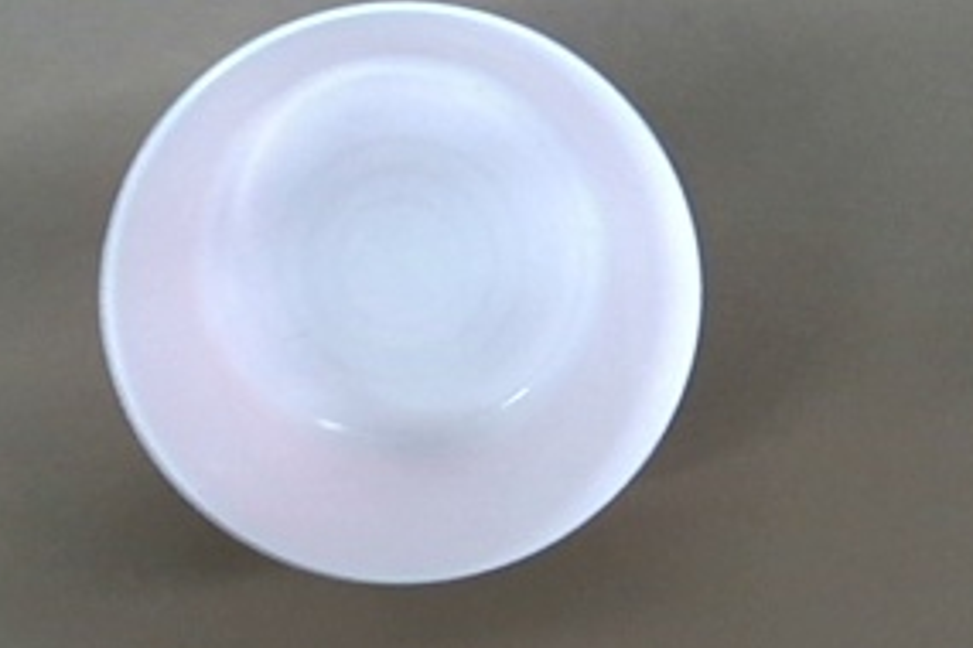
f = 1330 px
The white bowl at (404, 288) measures 12.8 centimeters across.
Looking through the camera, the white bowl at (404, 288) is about 31.0 centimeters away.
